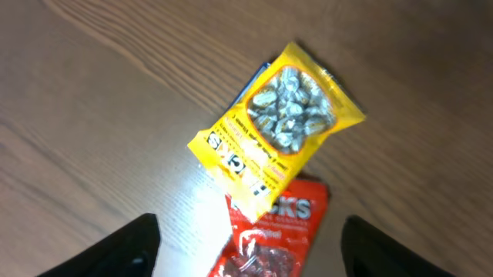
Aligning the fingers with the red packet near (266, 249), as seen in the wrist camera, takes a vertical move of 153 millimetres down.
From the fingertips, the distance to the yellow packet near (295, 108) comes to 173 millimetres.
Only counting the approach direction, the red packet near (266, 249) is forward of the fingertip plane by 118 millimetres.
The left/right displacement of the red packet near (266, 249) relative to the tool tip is 20 millimetres to the right.
